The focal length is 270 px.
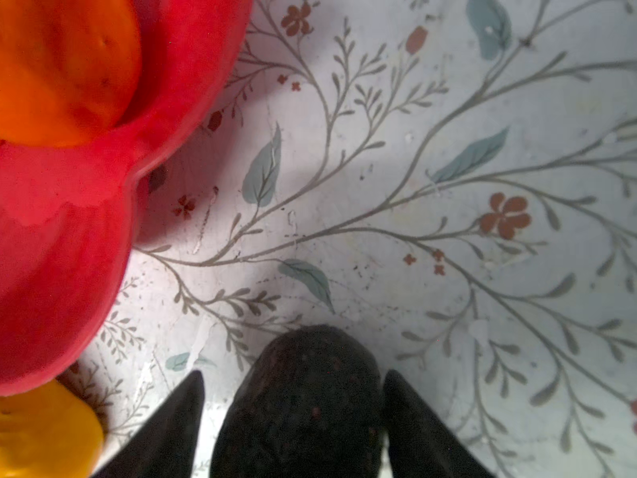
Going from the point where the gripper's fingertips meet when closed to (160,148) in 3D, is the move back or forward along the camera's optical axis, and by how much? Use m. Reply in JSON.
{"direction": "back", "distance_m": 0.034}

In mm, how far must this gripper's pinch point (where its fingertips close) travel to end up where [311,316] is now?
24

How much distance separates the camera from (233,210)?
111mm

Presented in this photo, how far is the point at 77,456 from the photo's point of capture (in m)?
0.104

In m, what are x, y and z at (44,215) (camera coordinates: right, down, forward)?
(-0.135, -0.011, 0.120)

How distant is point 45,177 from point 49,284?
0.059m

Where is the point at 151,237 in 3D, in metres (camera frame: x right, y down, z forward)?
(-0.077, -0.001, 0.116)

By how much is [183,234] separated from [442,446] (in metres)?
0.111

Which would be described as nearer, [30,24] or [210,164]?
[30,24]

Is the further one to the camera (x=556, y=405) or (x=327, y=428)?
(x=556, y=405)

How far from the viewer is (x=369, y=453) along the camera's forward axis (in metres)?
0.080

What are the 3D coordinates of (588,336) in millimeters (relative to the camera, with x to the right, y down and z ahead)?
(89, 30, 98)

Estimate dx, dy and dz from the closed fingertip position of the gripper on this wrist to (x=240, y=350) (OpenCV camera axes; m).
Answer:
(-0.024, -0.004, 0.017)

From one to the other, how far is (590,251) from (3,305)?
0.682 ft

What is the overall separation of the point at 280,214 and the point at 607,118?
0.115 meters

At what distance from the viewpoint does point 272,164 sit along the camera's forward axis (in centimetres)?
10.9

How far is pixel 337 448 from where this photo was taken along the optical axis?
0.075 meters

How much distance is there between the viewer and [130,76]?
0.093 meters

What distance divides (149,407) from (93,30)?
0.141m

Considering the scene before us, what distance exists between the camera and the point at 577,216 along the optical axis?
9.8cm

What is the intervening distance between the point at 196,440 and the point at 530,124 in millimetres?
150

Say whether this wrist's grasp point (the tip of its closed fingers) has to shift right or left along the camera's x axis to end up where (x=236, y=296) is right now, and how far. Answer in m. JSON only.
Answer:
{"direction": "left", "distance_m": 0.026}

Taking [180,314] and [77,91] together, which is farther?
[180,314]

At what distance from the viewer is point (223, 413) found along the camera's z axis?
0.113m

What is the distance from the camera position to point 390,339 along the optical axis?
4.14 inches
